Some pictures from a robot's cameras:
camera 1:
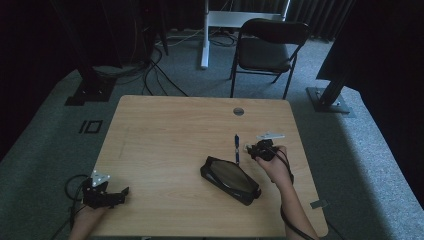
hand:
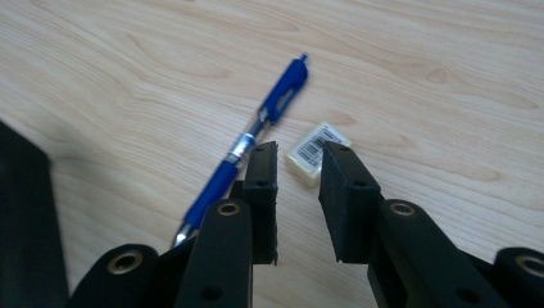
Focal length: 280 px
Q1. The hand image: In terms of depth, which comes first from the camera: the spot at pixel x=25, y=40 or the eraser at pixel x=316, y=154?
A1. the eraser at pixel x=316, y=154

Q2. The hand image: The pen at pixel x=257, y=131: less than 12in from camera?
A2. yes

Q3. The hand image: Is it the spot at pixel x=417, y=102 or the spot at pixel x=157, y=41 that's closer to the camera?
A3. the spot at pixel x=417, y=102

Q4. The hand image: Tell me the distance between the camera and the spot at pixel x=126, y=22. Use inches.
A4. about 9in

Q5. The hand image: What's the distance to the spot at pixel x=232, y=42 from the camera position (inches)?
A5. about 8in

